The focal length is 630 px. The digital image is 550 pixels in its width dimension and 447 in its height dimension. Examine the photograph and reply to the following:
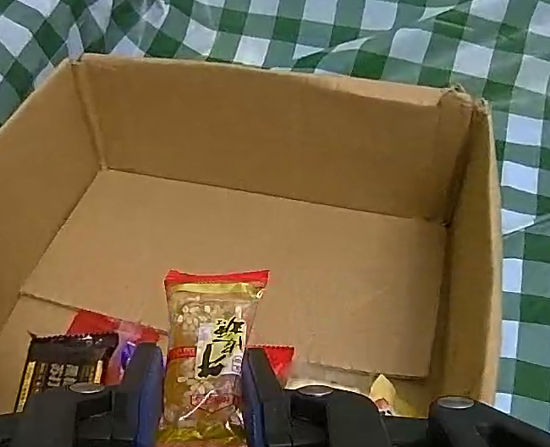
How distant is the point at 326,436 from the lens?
92 mm

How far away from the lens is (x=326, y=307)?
37.9 centimetres

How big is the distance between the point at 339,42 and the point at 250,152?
8.84 inches

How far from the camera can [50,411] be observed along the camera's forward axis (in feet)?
0.279

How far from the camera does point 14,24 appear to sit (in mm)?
468

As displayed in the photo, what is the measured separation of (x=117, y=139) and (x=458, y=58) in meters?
0.301

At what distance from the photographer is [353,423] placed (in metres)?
0.088

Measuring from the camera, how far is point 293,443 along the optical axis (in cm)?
9.1

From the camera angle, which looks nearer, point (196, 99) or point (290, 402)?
point (290, 402)

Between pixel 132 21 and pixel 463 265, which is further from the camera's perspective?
pixel 132 21

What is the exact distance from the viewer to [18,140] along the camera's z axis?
36.4cm

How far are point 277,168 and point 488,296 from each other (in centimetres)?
20.5

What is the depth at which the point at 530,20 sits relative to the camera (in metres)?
0.513

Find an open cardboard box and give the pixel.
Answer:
[472, 188]

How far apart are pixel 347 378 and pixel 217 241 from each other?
132mm

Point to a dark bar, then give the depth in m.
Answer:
[66, 366], 0.317 m

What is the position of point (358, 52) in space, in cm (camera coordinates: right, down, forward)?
(7.6, -15.0, 54.5)

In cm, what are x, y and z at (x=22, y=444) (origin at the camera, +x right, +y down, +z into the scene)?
(-3.2, 2.9, 7.5)

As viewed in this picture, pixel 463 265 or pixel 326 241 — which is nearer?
pixel 463 265
